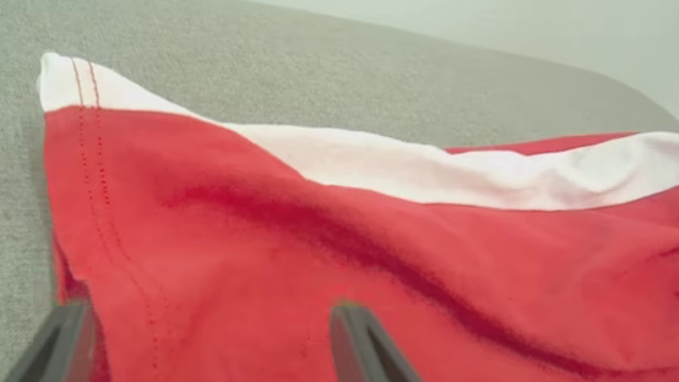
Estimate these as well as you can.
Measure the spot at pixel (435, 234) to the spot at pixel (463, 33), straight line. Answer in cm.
About 59.1 centimeters

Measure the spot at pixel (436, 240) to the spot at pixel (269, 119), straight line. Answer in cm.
About 10.9 centimeters

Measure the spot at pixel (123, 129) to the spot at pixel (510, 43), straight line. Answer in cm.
About 70.1 centimeters

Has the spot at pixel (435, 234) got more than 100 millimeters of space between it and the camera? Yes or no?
Yes

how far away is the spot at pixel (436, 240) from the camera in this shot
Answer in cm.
About 21.1 centimeters

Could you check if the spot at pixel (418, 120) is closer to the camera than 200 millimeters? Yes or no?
No

